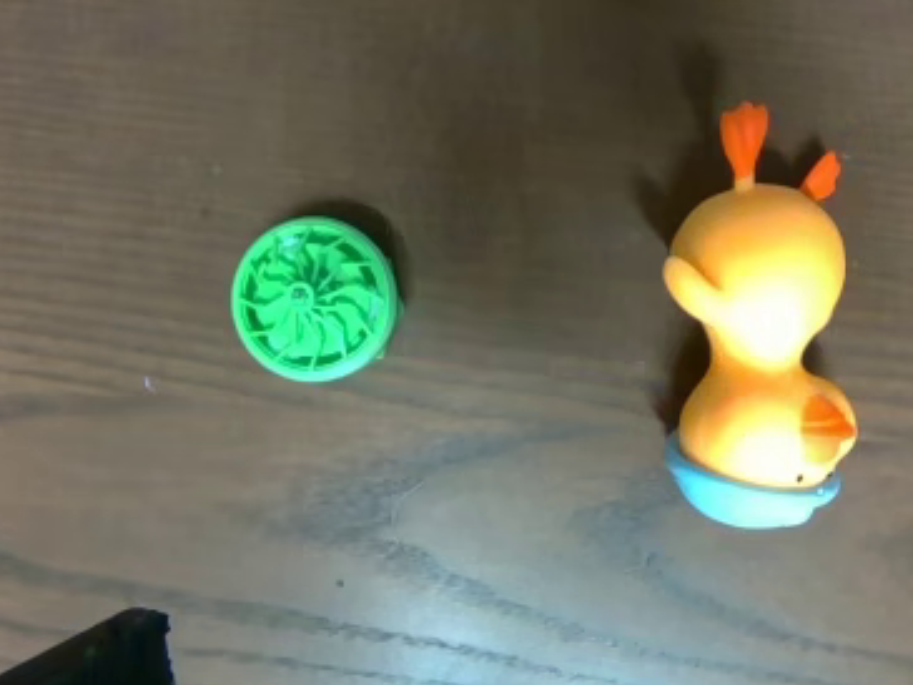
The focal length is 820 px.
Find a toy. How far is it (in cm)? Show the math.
Location: (753, 269)
Endpoints: (753, 106), (764, 525)
Apparent size = sqrt((764 - 753)^2 + (525 - 106)^2) = 419 px
Actual size ≈ 12.2 cm
Depth = focal length * actual size / apparent size = 820 * 12.2 / 419 = 23.9 cm
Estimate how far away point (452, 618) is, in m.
0.28
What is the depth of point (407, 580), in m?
0.28
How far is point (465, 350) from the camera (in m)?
0.28
